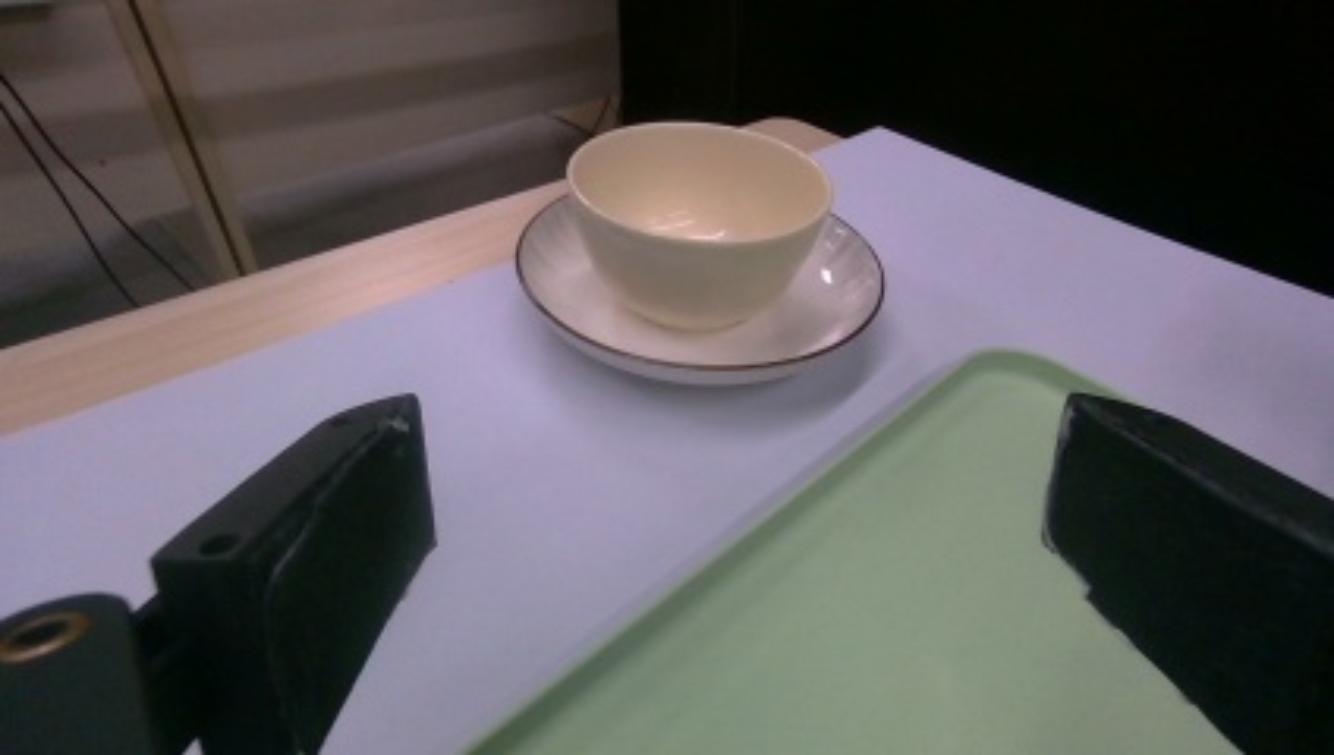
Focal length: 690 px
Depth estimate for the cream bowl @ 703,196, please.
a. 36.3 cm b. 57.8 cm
a. 36.3 cm
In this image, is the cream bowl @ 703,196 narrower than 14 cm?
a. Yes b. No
a. Yes
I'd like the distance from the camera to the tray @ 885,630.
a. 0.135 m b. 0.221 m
b. 0.221 m
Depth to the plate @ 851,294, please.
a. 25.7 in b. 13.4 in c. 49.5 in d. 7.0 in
b. 13.4 in
